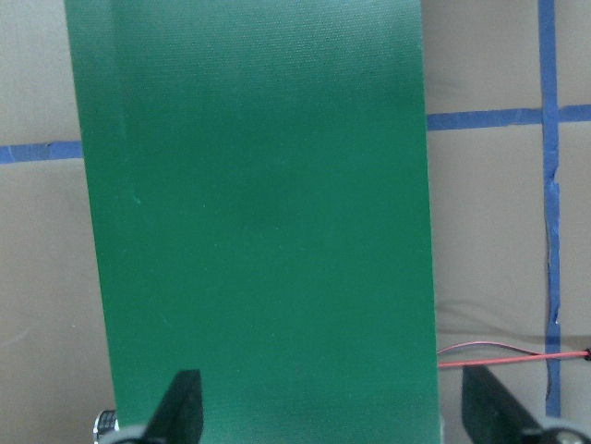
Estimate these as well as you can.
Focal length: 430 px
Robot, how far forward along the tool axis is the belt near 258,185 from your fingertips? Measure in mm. ~33 mm
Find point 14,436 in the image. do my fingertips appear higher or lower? Higher
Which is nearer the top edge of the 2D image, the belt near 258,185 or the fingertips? The belt near 258,185
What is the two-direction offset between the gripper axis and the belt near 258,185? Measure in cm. Left by 2.9 cm, up by 7.1 cm
